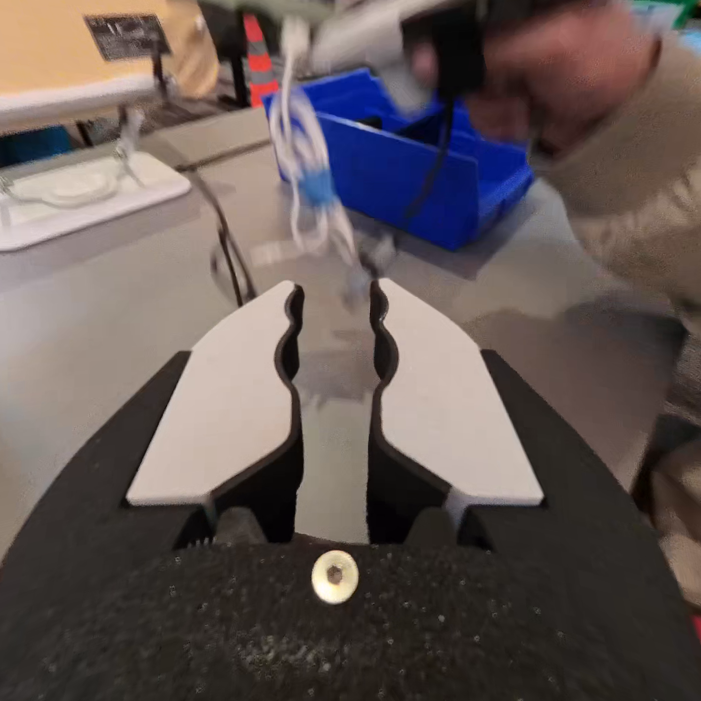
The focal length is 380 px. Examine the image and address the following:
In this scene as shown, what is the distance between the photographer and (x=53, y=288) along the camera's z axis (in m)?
0.331

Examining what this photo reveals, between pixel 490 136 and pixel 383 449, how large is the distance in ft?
0.763

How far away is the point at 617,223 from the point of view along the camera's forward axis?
0.221m

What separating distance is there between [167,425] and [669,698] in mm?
80

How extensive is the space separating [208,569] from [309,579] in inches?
0.52

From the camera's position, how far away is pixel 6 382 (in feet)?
0.871

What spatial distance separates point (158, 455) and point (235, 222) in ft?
1.292

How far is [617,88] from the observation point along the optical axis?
0.590ft

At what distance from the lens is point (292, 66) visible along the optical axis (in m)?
0.186

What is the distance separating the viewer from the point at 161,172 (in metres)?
0.482

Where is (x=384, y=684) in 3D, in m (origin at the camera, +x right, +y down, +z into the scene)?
(0.003, 0.035, 0.045)

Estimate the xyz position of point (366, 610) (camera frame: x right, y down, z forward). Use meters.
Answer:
(0.002, 0.031, 0.050)

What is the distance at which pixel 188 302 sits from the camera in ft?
1.066

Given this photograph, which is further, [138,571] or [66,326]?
[66,326]

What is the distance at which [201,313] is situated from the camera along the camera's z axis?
317 millimetres

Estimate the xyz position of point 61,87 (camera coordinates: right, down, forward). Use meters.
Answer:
(-0.263, -0.240, 0.313)

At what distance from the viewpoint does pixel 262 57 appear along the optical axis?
1590 millimetres

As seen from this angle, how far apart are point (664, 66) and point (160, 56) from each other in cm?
41.4

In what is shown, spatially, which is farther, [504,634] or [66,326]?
[66,326]

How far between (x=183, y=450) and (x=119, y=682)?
1.28 inches
